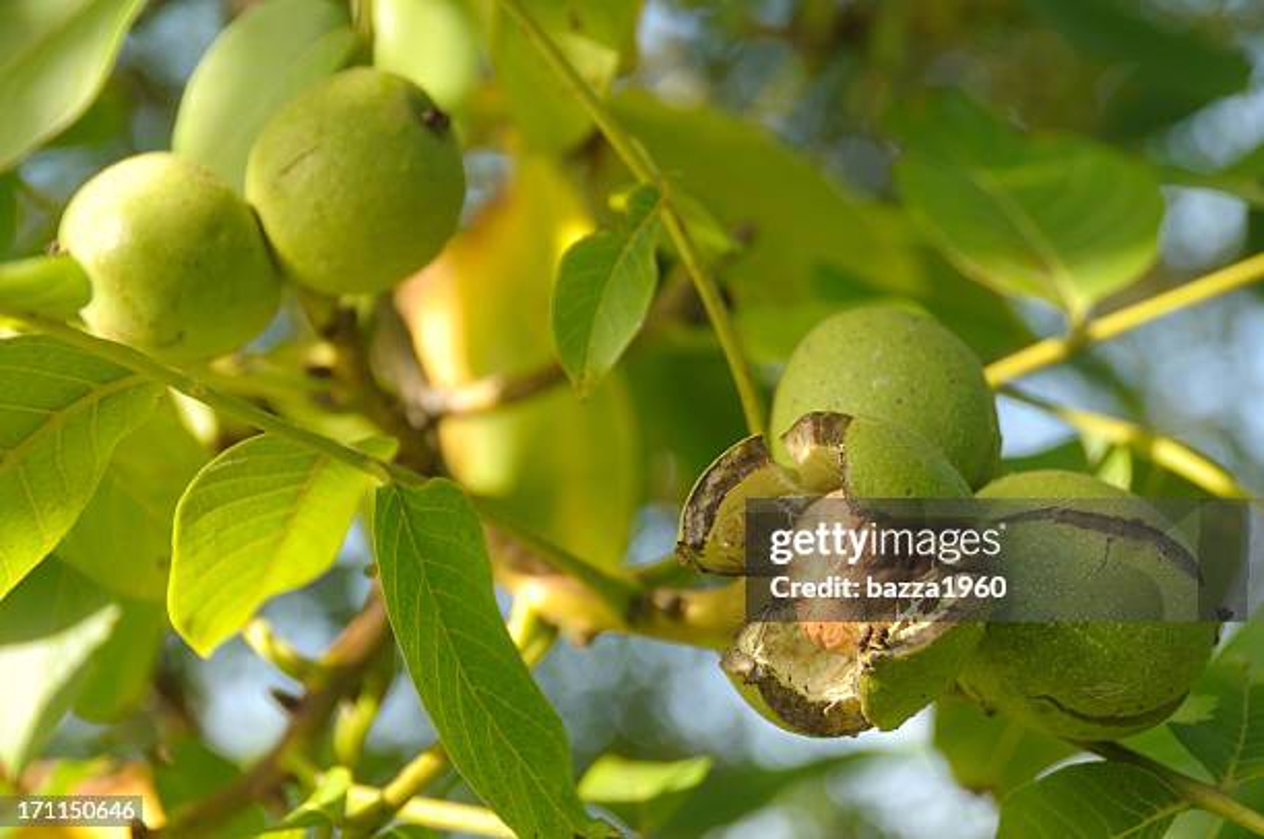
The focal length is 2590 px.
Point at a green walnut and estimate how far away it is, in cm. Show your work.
Position in the image: (790, 633)
Endpoints: (798, 422), (860, 728)
Apparent span = √((860 − 798)² + (728 − 422)²) = 312 px
Actual span ≈ 5.7 cm
Distance = focal length × actual span / apparent span = 2590 × 5.7 / 312 = 47.3 cm
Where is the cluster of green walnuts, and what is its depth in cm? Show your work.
Position in the image: (936, 447)
Endpoints: (775, 426), (1159, 720)
Apparent span = √((1159 − 775)² + (720 − 426)²) = 484 px
Actual span ≈ 9.1 cm
Distance = focal length × actual span / apparent span = 2590 × 9.1 / 484 = 48.7 cm
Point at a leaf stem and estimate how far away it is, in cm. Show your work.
Position in the image: (1143, 445)
Endpoints: (1002, 387), (1252, 494)
Apparent span = √((1252 − 1002)² + (494 − 387)²) = 272 px
Actual span ≈ 6.2 cm
Distance = focal length × actual span / apparent span = 2590 × 6.2 / 272 = 59.0 cm
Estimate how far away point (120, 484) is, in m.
0.578
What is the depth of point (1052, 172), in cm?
67.4
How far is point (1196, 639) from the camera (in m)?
0.487
